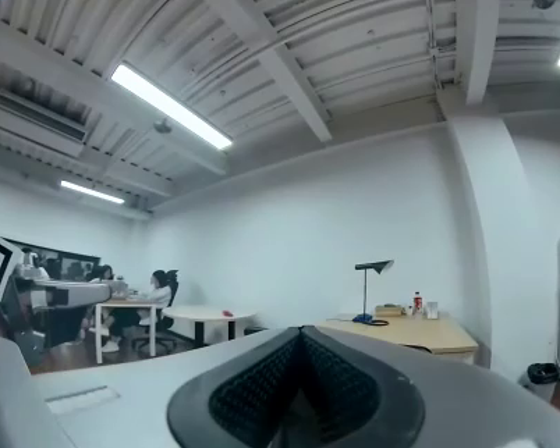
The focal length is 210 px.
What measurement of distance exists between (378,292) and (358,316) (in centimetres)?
45.3

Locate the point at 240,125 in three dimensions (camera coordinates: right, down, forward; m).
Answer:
(-0.553, -1.325, 2.694)

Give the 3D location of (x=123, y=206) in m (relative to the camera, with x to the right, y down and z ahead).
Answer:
(-3.847, -0.420, 4.588)

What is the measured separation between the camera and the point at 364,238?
6.810 ft

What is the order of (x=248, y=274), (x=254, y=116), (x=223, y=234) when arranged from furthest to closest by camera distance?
(x=223, y=234), (x=248, y=274), (x=254, y=116)

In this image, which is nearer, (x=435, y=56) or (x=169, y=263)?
(x=435, y=56)

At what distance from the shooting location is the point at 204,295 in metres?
3.226

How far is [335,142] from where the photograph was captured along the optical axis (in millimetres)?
2385

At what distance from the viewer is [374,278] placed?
1938 millimetres

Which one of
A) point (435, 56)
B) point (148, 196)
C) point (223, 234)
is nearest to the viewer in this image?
point (435, 56)

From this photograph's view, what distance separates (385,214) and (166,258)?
409.3 cm

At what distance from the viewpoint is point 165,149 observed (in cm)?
323.6

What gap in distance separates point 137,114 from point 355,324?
3.243 metres

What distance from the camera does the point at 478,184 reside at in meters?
1.337

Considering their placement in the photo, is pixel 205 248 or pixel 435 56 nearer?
pixel 435 56

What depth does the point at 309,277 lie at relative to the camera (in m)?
2.322

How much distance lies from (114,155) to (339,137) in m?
3.702

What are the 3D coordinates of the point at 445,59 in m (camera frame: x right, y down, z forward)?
(1.564, -1.633, 1.358)

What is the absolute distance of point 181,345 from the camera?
9.729ft

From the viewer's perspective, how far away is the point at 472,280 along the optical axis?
1.408 meters

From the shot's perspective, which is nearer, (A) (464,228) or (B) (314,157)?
(A) (464,228)

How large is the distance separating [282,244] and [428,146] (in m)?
2.044

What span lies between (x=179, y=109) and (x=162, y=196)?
3.616 meters
